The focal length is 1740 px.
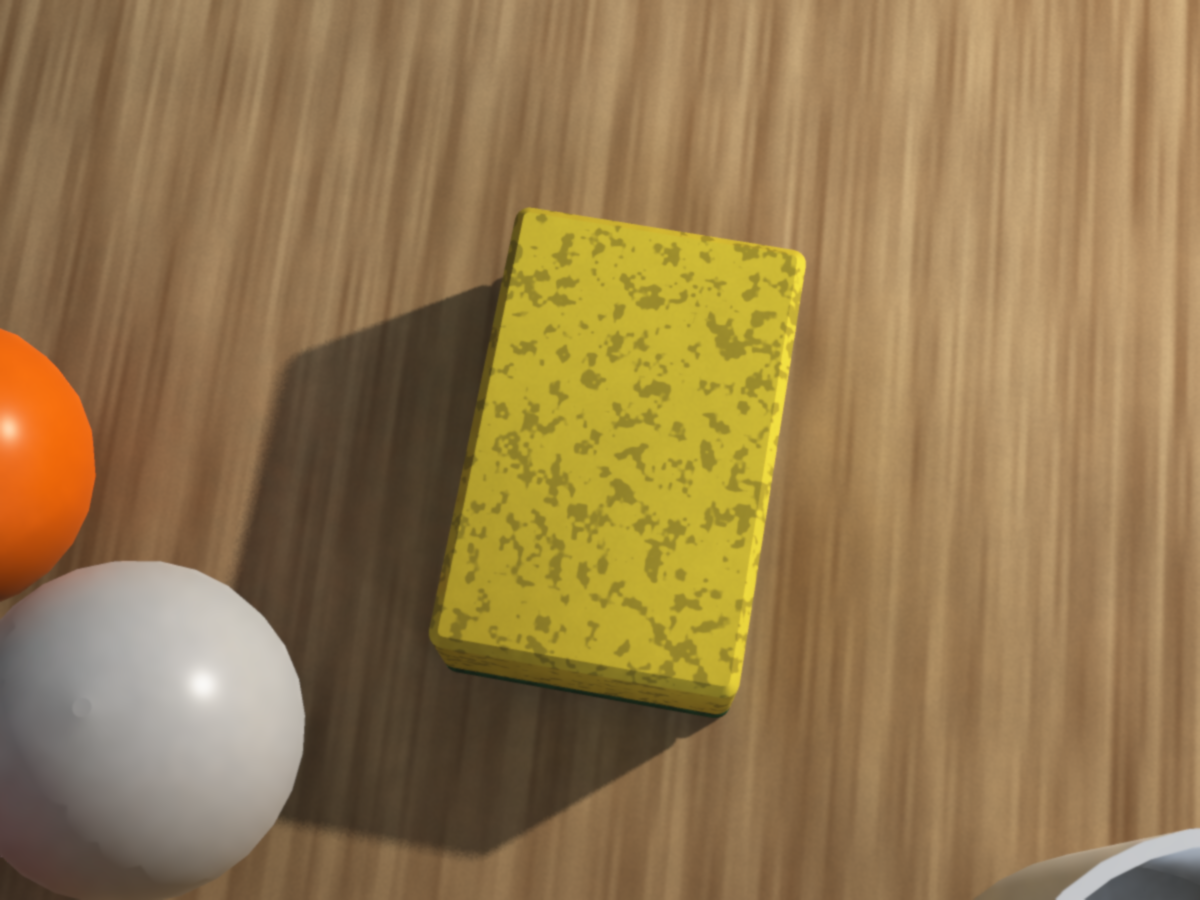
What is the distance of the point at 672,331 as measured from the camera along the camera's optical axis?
0.363 meters

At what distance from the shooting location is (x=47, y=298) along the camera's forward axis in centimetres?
40.4

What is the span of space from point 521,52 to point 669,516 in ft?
0.436

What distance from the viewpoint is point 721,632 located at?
345 millimetres

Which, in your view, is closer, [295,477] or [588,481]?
[588,481]

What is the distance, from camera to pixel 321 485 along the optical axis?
39.1 centimetres

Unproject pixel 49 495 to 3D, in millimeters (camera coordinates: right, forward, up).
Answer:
(-110, 349, -9)

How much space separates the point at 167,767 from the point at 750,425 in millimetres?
133

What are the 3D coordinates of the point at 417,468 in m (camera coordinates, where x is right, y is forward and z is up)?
(-0.041, 0.391, -0.004)

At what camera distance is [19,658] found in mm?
317

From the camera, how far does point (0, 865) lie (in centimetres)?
36.9

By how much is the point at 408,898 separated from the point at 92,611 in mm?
95

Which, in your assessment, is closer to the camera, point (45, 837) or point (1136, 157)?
point (45, 837)

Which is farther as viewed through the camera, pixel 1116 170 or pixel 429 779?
pixel 1116 170

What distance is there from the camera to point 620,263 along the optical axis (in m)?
0.367

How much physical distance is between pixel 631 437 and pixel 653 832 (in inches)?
3.33

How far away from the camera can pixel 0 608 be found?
38.4 centimetres
